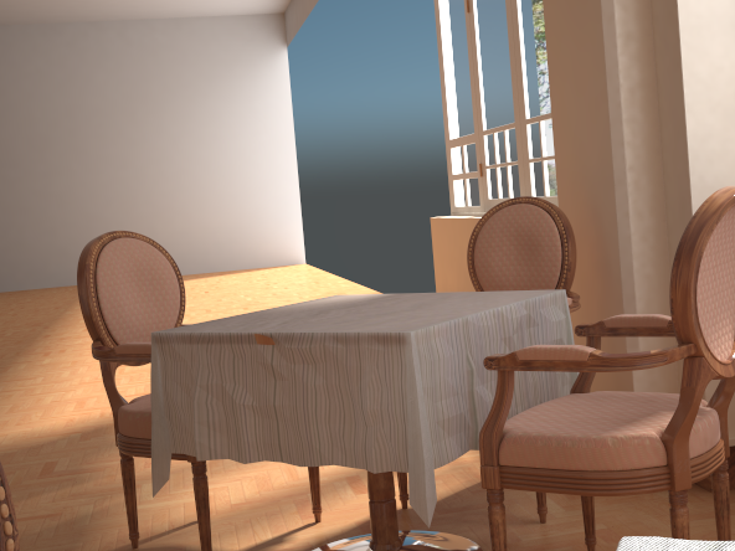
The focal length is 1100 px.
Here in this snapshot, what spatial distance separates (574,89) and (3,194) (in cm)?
1461

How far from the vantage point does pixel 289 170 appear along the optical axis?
17.6 metres

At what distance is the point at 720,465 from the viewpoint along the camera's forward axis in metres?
2.43

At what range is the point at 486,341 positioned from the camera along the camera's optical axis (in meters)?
2.58

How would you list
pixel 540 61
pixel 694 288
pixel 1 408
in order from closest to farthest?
pixel 694 288 → pixel 540 61 → pixel 1 408

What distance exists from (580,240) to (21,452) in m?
2.62

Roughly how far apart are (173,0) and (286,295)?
237 inches

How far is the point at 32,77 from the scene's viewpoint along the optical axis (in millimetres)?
16864

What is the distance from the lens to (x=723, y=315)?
2386 millimetres

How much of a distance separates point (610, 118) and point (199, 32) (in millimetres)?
14634

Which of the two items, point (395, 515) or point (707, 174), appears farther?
point (707, 174)

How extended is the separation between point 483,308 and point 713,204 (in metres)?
0.66

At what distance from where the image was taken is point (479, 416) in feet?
8.38

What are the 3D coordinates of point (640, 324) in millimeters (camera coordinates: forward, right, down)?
(2685, 671, 121)

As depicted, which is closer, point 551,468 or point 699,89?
point 551,468

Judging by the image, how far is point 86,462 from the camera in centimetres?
452

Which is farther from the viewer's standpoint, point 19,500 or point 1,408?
point 1,408

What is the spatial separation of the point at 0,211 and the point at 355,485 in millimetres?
14330

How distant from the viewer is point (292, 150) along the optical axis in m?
17.6

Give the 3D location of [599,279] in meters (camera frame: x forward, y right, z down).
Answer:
(3.61, 0.77, 0.01)

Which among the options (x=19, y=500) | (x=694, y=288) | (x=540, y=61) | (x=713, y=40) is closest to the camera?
(x=694, y=288)

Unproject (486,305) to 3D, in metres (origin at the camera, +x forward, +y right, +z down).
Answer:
(2.72, 0.29, 0.08)

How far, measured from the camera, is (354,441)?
2.45m
